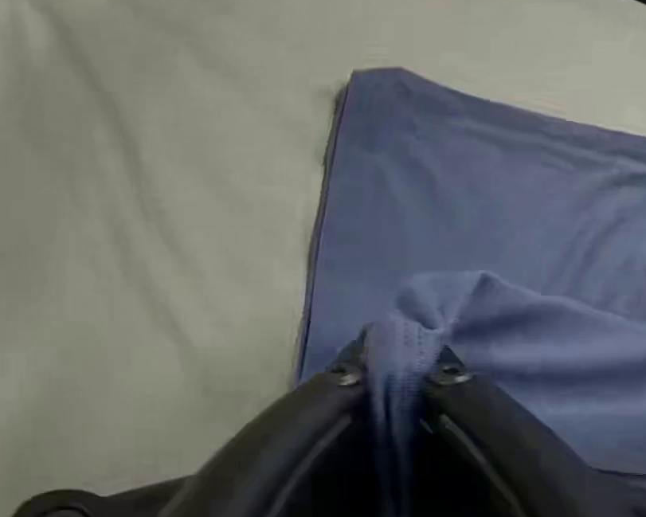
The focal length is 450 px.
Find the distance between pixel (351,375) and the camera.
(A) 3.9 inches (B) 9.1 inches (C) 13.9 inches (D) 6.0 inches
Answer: A
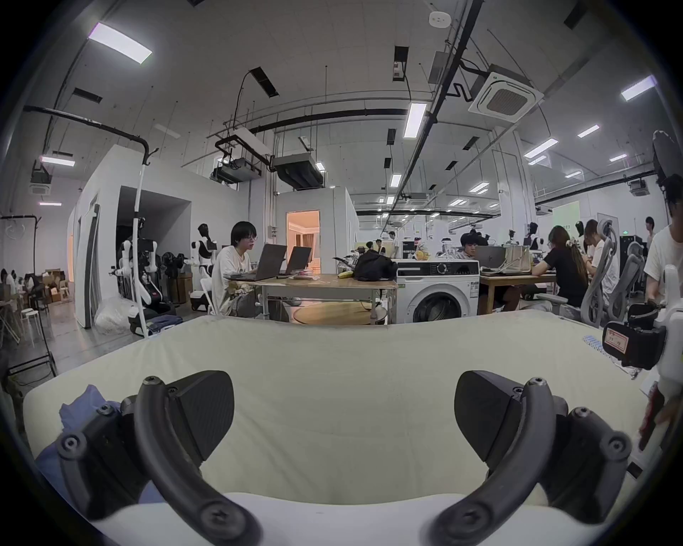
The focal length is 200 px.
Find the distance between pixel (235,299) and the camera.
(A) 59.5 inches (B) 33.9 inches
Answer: A
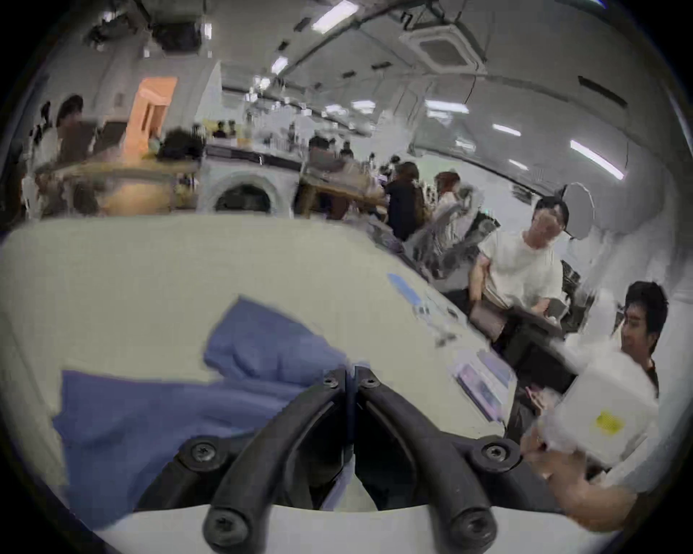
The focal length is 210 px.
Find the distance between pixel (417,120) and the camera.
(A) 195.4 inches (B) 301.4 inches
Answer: A
